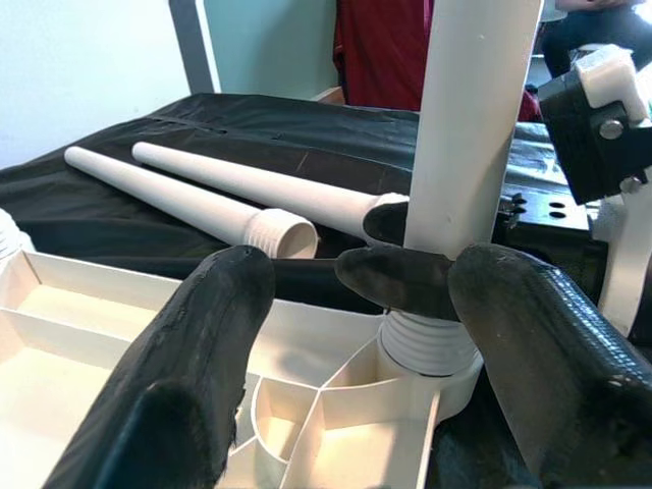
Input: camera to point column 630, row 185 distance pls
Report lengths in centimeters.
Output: around 11.7 centimeters
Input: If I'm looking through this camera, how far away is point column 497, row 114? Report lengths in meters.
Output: around 0.127 meters
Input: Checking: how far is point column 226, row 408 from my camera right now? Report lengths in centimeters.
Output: around 6.9 centimeters
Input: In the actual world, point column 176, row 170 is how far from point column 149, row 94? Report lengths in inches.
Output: around 16.1 inches
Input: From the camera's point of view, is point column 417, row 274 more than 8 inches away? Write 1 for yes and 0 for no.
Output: 0
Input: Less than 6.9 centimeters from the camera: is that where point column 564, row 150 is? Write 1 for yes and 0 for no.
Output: 0
